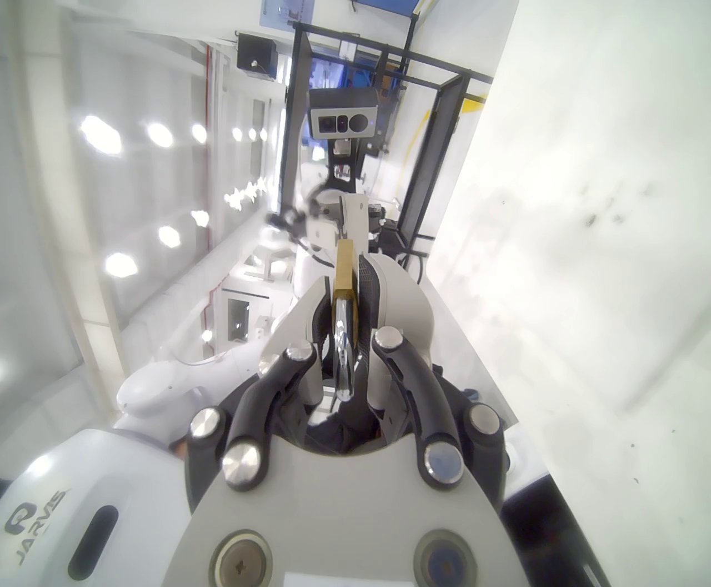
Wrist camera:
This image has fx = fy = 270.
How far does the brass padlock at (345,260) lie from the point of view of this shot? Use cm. 12.5cm
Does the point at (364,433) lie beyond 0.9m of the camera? yes
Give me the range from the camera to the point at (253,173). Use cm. 523.7cm
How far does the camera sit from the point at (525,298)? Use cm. 28.9cm
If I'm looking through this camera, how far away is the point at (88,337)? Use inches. 98.2in
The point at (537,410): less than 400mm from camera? yes
